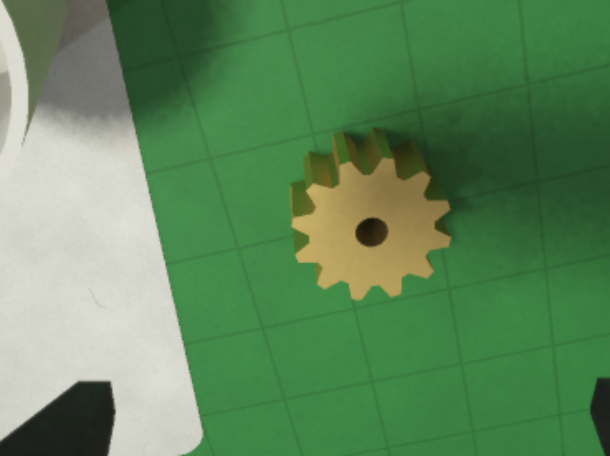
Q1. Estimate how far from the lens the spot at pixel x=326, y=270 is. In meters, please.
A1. 0.221 m

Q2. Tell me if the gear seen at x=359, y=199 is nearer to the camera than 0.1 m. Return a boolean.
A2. false

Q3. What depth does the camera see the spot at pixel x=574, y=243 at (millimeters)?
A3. 248 mm

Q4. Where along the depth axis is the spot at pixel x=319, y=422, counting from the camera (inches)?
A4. 10.9 in

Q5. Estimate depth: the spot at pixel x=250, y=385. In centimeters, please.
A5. 26.9 cm

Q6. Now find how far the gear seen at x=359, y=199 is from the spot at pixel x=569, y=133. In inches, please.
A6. 2.7 in

